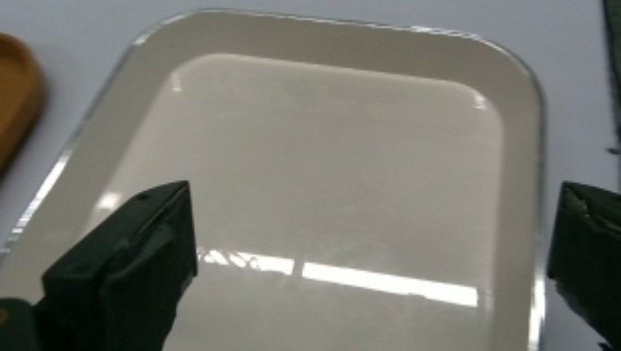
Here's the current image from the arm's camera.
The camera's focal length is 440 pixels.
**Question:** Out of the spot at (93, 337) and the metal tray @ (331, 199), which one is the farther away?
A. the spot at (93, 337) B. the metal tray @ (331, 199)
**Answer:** B

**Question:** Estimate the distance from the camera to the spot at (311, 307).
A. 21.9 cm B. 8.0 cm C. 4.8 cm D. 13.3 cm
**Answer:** D

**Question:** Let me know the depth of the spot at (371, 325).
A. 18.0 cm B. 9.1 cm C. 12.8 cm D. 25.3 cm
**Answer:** C

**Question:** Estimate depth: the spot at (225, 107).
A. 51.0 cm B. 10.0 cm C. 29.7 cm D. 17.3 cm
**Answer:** D

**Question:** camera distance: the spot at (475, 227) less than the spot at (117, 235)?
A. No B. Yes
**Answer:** A

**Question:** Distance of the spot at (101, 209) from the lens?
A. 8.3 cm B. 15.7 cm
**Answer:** B

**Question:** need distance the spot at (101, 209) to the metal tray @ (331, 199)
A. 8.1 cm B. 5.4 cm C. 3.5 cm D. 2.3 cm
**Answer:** A

